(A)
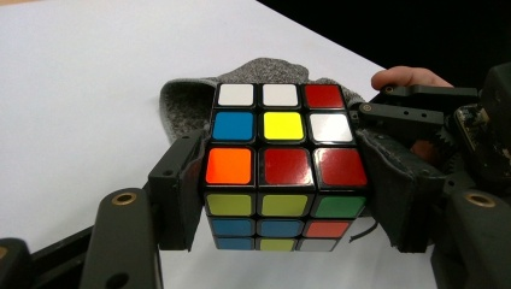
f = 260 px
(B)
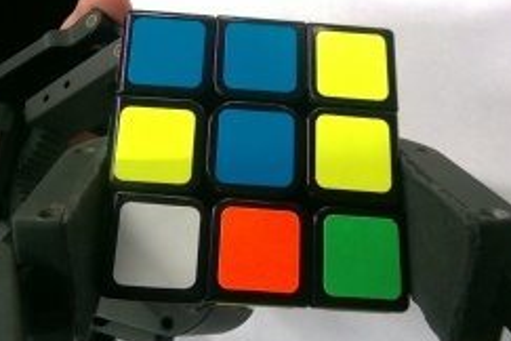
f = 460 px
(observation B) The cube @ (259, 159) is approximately 5.3 centimetres in width.
